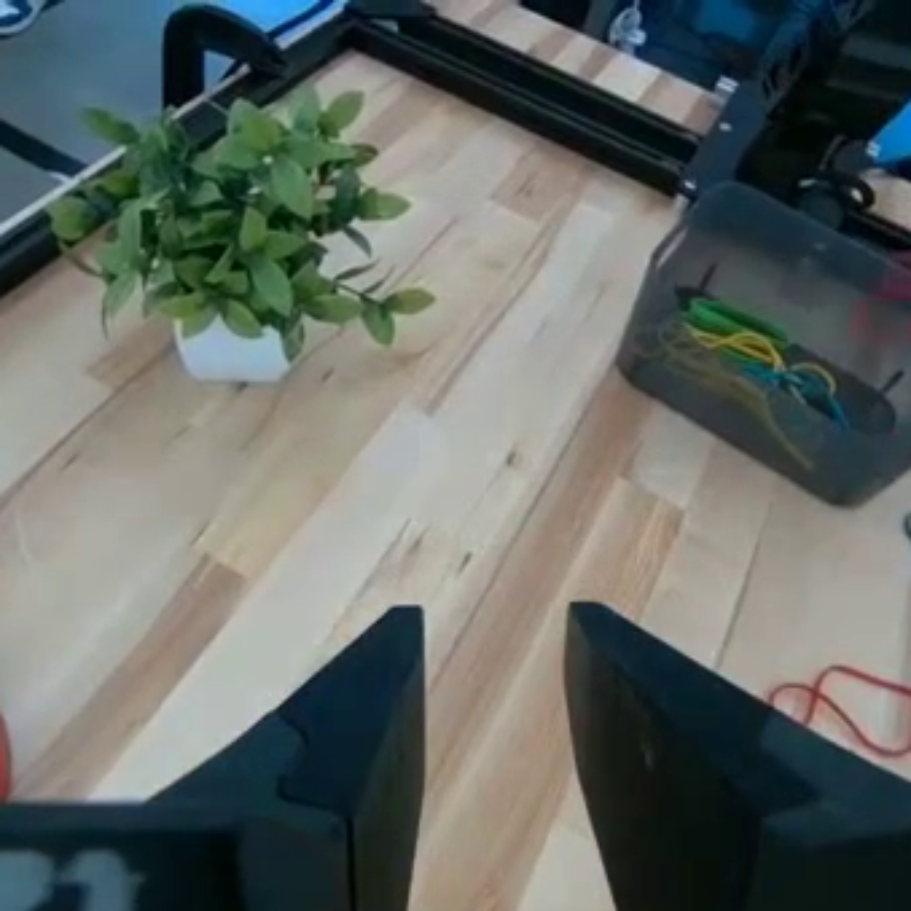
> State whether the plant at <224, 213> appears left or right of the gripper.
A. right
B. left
B
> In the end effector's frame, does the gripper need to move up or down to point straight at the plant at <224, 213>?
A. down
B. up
B
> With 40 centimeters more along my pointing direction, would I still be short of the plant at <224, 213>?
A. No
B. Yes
A
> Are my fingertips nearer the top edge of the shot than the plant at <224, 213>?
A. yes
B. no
B
